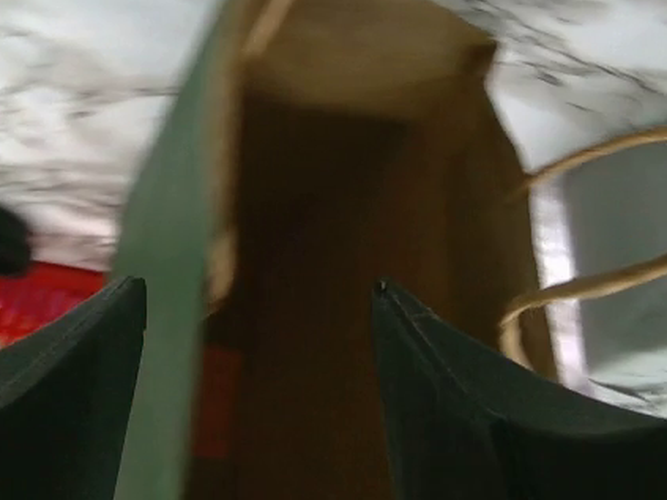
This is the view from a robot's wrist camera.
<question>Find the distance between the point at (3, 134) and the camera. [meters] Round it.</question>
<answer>0.34</answer>
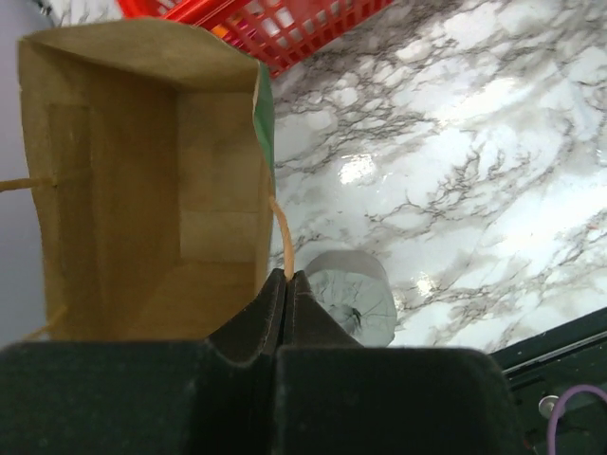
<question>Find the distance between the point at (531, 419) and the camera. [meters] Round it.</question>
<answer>0.44</answer>
